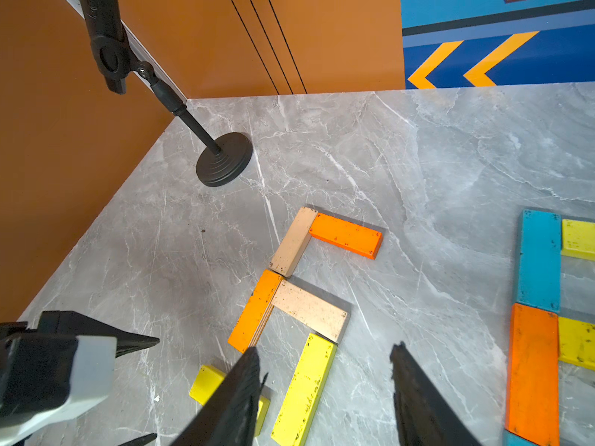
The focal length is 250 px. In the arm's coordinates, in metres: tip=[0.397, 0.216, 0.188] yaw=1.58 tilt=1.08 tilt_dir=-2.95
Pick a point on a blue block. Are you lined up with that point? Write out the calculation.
Blue block: at (540, 225)
Where the gripper would land if it went straight down: (387, 381)
Gap right in the picture ~ 0.161 m
Gap up in the picture ~ 0.117 m
Picture right, in the arm's axes = (cos(yaw), sin(yaw)) = (cos(1.58), sin(1.58)) = (-0.009, 1.000)
Picture up, in the arm's axes = (-sin(yaw), cos(yaw)) = (-1.000, -0.009)
Move = gap right * picture right + gap up * picture up = 0.161 * (-0.009, 1.000) + 0.117 * (-1.000, -0.009) = (-0.118, 0.160) m
New position = tip + move = (0.397, 0.216) + (-0.118, 0.160) = (0.279, 0.376) m
Length of the move = sqrt((-0.118)**2 + 0.160**2) = 0.199 m
Lined up (within 0.02 m)? 0.199 >= 0.02, so no
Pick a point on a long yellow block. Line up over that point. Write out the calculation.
Long yellow block: at (295, 417)
Where the gripper would land if it went straight down: (387, 381)
Gap right in the picture ~ -0.084 m
Gap up in the picture ~ -0.026 m
Picture right, in the arm's axes = (cos(yaw), sin(yaw)) = (cos(1.58), sin(1.58)) = (-0.009, 1.000)
Picture up, in the arm's axes = (-sin(yaw), cos(yaw)) = (-1.000, -0.009)
Move = gap right * picture right + gap up * picture up = -0.084 * (-0.009, 1.000) + (-0.026) * (-1.000, -0.009) = (0.027, -0.084) m
New position = tip + move = (0.397, 0.216) + (0.027, -0.084) = (0.424, 0.132) m
Length of the move = sqrt(0.027**2 + (-0.084)**2) = 0.088 m
Lined up to begin with (within 0.02 m)? 0.088 >= 0.02, so no
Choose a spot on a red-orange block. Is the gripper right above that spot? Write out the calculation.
Red-orange block: at (533, 394)
Where the gripper would land if it went straight down: (387, 381)
Gap right in the picture ~ 0.108 m
Gap up in the picture ~ -0.009 m
Picture right, in the arm's axes = (cos(yaw), sin(yaw)) = (cos(1.58), sin(1.58)) = (-0.009, 1.000)
Picture up, in the arm's axes = (-sin(yaw), cos(yaw)) = (-1.000, -0.009)
Move = gap right * picture right + gap up * picture up = 0.108 * (-0.009, 1.000) + (-0.009) * (-1.000, -0.009) = (0.008, 0.108) m
New position = tip + move = (0.397, 0.216) + (0.008, 0.108) = (0.405, 0.324) m
Length of the move = sqrt(0.008**2 + 0.108**2) = 0.108 m
Lined up (within 0.02 m)? 0.108 >= 0.02, so no
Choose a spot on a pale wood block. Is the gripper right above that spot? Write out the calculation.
Pale wood block: at (293, 245)
Where the gripper would land if it went straight down: (387, 381)
Gap right in the picture ~ -0.099 m
Gap up in the picture ~ 0.138 m
Picture right, in the arm's axes = (cos(yaw), sin(yaw)) = (cos(1.58), sin(1.58)) = (-0.009, 1.000)
Picture up, in the arm's axes = (-sin(yaw), cos(yaw)) = (-1.000, -0.009)
Move = gap right * picture right + gap up * picture up = -0.099 * (-0.009, 1.000) + 0.138 * (-1.000, -0.009) = (-0.137, -0.100) m
New position = tip + move = (0.397, 0.216) + (-0.137, -0.100) = (0.260, 0.116) m
Length of the move = sqrt((-0.137)**2 + (-0.100)**2) = 0.170 m
Lined up (within 0.02 m)? 0.170 >= 0.02, so no
